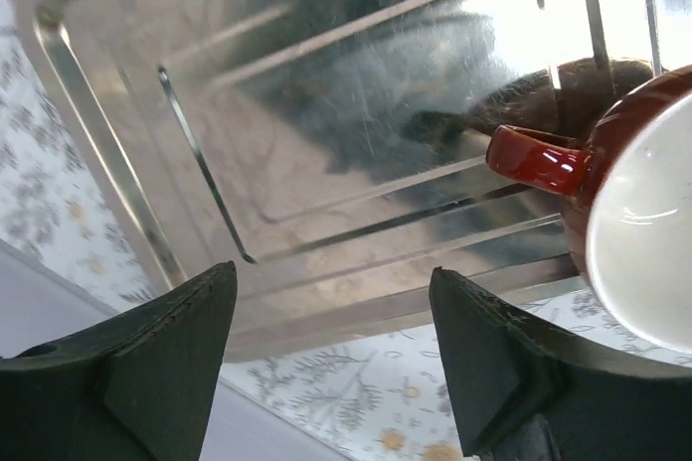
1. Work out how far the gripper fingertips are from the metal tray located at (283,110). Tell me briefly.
From the end effector fingertips to the metal tray located at (283,110) it is 124 millimeters.
